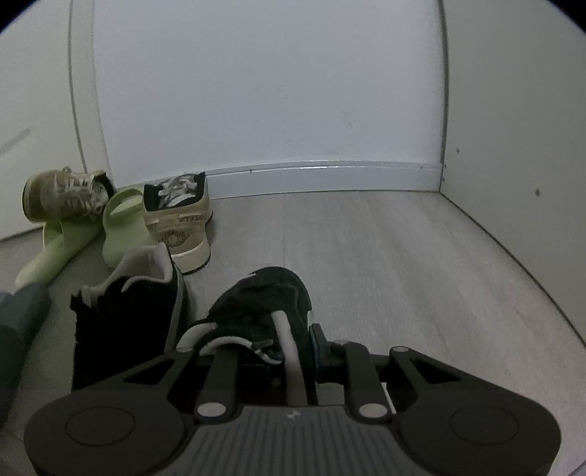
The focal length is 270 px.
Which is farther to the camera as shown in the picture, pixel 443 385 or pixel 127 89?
pixel 127 89

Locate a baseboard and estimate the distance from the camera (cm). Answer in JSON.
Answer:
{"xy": [329, 175], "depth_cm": 54.8}

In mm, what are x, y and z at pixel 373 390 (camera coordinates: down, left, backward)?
(34, -20, -63)

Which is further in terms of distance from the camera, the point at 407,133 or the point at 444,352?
the point at 407,133

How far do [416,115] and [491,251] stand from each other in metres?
0.315

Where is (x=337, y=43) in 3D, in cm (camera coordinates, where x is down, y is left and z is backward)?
(-41.0, -8.1, -39.0)

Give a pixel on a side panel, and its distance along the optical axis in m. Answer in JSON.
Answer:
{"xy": [513, 146], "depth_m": 0.294}

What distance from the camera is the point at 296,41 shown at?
1.271ft

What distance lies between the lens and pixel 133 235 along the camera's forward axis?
37.5 centimetres

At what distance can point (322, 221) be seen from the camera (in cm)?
45.6

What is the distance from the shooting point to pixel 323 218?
46.7 centimetres

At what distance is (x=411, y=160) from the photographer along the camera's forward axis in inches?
21.05

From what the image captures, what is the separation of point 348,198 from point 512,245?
0.334 metres

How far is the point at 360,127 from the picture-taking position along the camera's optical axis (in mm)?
495

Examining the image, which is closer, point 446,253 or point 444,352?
point 444,352

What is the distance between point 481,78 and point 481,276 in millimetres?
343

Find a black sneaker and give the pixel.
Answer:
[264, 304]

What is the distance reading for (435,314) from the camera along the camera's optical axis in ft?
0.881

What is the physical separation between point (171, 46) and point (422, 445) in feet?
2.036

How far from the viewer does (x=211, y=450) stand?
1.60 inches
